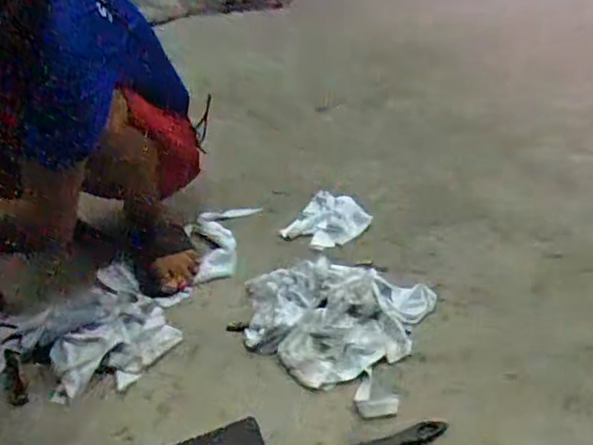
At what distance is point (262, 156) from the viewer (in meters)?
1.564

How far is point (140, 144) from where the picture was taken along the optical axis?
1.281 meters

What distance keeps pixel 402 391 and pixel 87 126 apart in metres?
0.819

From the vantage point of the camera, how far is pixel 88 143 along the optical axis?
1.239 m

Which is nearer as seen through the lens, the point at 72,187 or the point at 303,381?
the point at 303,381

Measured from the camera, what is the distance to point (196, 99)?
7.894ft

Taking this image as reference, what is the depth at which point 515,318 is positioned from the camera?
1007mm

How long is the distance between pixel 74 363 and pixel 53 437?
0.119 m

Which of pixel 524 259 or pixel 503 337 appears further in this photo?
pixel 524 259

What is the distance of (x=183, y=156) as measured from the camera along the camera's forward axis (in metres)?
1.348

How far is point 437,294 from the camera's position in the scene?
105.5cm

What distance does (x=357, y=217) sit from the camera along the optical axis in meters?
1.294

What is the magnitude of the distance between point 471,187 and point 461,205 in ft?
0.160

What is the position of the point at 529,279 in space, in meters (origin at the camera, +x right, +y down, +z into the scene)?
(0.456, 0.113, 1.100)

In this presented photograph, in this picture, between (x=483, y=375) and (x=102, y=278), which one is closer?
(x=483, y=375)

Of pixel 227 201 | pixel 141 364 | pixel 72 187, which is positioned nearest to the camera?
pixel 141 364

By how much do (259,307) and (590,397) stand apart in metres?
0.568

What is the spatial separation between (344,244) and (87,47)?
2.116ft

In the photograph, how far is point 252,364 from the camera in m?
0.976

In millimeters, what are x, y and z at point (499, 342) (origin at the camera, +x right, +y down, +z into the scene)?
(351, 206, 969)

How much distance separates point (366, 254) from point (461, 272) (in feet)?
0.689

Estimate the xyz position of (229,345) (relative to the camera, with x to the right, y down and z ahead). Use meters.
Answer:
(-0.120, 0.220, 1.027)

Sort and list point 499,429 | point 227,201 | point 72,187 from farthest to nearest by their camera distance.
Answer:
point 227,201, point 72,187, point 499,429
